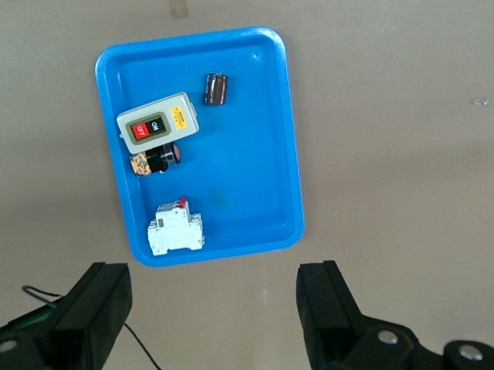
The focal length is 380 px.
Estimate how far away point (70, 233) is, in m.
0.590
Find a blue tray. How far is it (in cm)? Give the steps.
Pixel: (236, 174)
Edge pixels: (187, 36), (216, 258)
Size in the image = √((216 − 187)² + (258 − 36)²) = 224 px
Physical size ≈ 32.8 cm
Depth = focal length × physical size ÷ size in the image = 380 × 32.8 ÷ 224 = 55.6 cm
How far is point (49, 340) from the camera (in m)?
0.129
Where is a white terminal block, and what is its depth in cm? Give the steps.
Pixel: (174, 228)
Edge pixels: (147, 230), (201, 222)
Size in the image = √((201 − 147)² + (230 − 222)²) = 55 px
Physical size ≈ 8.0 cm
Depth = focal length × physical size ÷ size in the image = 380 × 8.0 ÷ 55 = 55.3 cm
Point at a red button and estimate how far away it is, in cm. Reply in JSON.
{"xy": [140, 130], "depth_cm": 50.9}
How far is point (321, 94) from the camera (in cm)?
56.7
